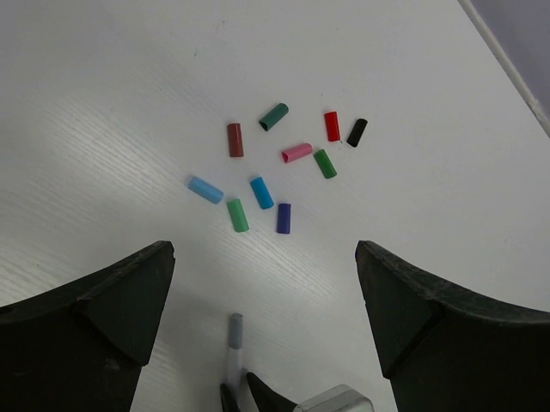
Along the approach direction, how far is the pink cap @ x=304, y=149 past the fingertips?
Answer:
About 0.178 m, forward only.
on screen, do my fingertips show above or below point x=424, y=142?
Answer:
The fingertips appear below point x=424, y=142 in the image.
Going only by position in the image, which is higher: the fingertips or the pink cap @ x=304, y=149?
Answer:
The pink cap @ x=304, y=149 is higher in the image.
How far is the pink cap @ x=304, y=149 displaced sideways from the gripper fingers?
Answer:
My estimate is 0.034 m right.
